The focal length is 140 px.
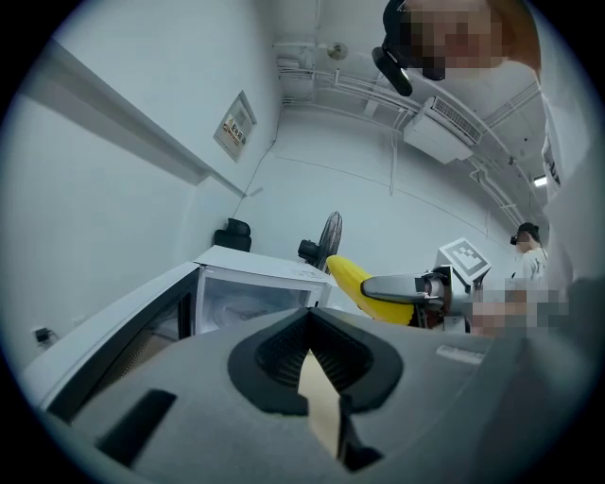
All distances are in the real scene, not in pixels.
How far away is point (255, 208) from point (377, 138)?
6.662ft

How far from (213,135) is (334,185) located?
4.583 feet

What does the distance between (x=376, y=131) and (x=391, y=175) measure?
0.745 meters

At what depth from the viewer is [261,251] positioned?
172.5 centimetres

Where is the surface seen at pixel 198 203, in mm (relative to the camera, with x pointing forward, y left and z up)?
(1028, 912, 305)

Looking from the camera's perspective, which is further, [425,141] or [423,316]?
[425,141]

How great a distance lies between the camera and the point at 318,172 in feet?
5.713

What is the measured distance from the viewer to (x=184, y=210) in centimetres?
95.5

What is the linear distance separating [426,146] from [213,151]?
2583 millimetres

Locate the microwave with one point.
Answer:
(250, 284)

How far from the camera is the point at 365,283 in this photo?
17.6 centimetres

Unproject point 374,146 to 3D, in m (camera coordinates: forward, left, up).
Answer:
(1.734, -0.986, 1.337)

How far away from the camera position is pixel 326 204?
1726mm

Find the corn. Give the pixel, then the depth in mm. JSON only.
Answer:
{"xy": [355, 284], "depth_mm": 195}

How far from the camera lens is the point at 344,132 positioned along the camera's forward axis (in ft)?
5.710

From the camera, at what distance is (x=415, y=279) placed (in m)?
0.149

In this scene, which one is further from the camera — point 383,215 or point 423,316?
point 383,215

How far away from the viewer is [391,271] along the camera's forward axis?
67.20 inches

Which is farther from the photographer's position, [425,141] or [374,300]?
[425,141]
